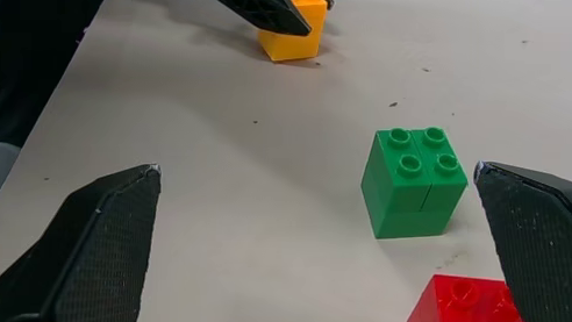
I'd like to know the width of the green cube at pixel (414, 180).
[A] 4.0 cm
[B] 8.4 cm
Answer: A
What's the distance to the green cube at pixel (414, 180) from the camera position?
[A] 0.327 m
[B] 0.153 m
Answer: B
